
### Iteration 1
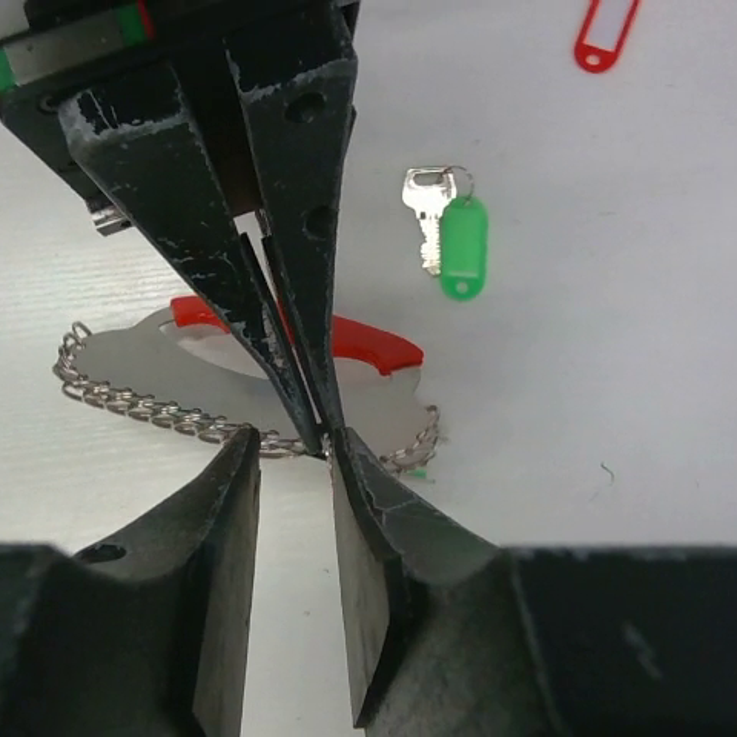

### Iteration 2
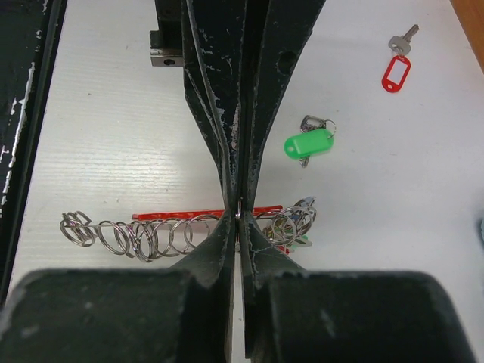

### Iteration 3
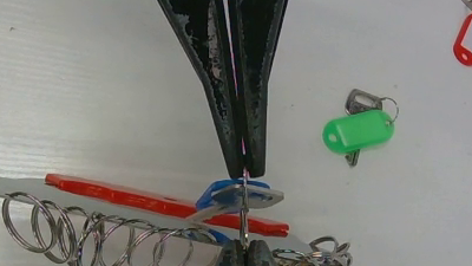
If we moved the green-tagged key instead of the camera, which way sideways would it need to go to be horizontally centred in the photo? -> left
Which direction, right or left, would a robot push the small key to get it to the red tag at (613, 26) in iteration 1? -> right
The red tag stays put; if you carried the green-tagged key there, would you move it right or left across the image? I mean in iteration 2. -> right
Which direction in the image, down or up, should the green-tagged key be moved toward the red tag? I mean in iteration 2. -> up
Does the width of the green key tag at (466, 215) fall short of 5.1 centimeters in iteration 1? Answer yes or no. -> yes
